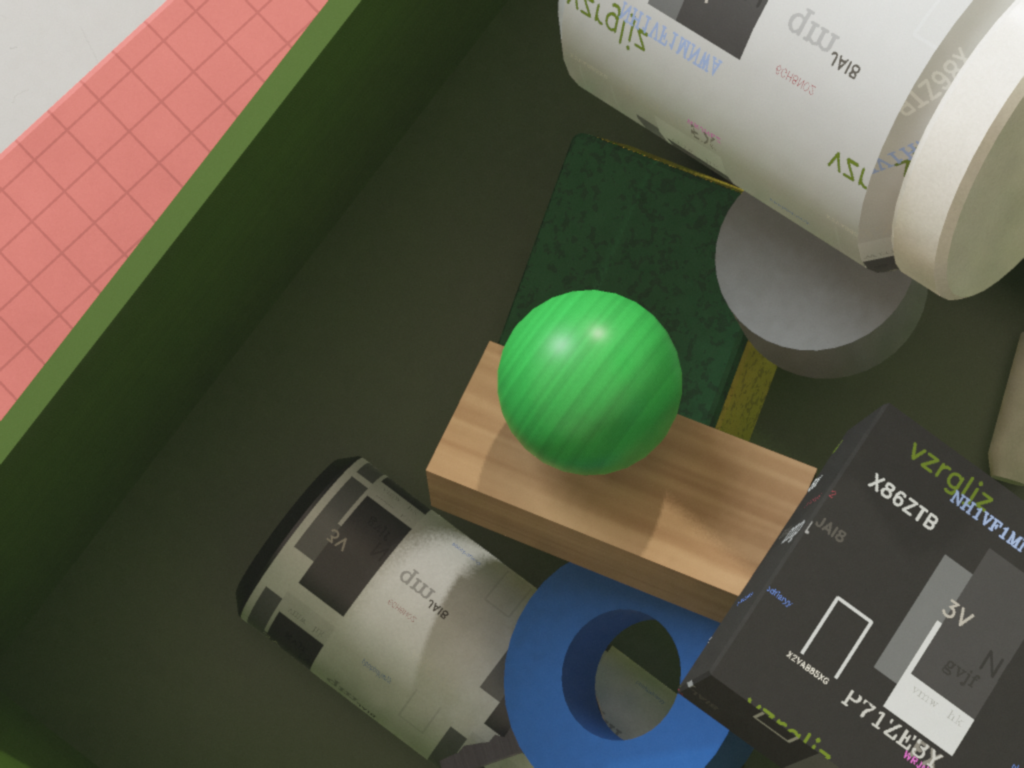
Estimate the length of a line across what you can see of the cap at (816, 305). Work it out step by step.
True span ~ 5.0 cm
Endpoints: (716, 255), (898, 347)
Span in the image = sqrt((898 - 716)**2 + (347 - 255)**2) = 204 px
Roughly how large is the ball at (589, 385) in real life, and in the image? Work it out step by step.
True span ~ 4.2 cm
Endpoints: (589, 290), (589, 474)
Span in the image = 474 - 290 = 184 px
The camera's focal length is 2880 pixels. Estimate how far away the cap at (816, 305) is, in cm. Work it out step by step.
Depth = focal length * true span / span in the image = 2880 * 5.0 / 204 = 70.6 cm
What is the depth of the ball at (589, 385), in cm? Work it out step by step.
Depth = focal length * true span / span in the image = 2880 * 4.2 / 184 = 65.7 cm
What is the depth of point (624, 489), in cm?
67.9
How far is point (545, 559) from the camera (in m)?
0.791
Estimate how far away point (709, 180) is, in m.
0.744
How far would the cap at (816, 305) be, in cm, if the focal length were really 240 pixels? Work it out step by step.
Depth = focal length * true span / span in the image = 240 * 5.0 / 204 = 5.9 cm
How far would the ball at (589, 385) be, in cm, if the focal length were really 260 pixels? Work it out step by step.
Depth = focal length * true span / span in the image = 260 * 4.2 / 184 = 5.9 cm
